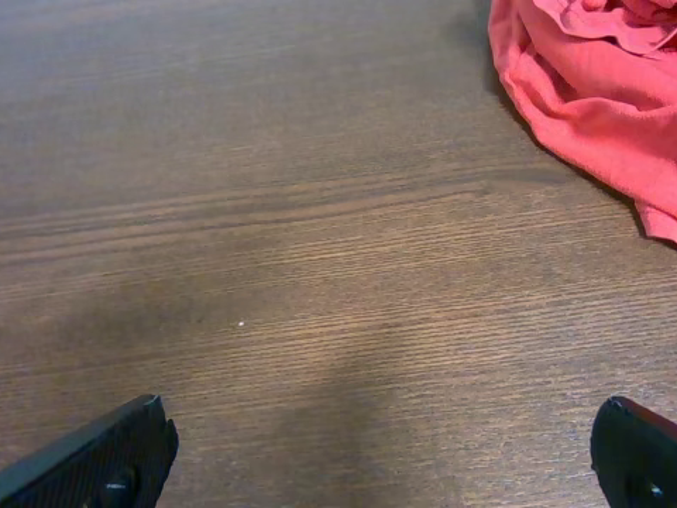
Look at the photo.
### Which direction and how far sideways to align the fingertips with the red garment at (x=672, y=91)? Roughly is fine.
right by 0.14 metres

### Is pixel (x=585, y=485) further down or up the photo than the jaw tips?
down

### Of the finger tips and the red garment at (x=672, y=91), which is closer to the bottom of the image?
the finger tips

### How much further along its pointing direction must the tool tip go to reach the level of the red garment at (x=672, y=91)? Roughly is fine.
0.16 metres

